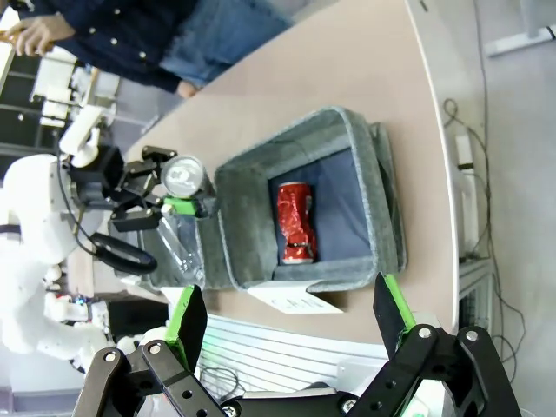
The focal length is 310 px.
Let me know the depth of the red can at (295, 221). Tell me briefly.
The z-distance from the camera to the red can at (295, 221) is 19.2 in.
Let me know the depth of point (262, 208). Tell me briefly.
The z-distance from the camera to point (262, 208) is 23.1 in.
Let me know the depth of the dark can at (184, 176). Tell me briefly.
The z-distance from the camera to the dark can at (184, 176) is 14.4 in.
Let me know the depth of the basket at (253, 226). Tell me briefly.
The z-distance from the camera to the basket at (253, 226) is 22.9 in.
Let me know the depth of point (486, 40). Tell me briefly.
The z-distance from the camera to point (486, 40) is 40.2 in.
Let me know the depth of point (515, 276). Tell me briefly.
The z-distance from the camera to point (515, 276) is 37.8 in.
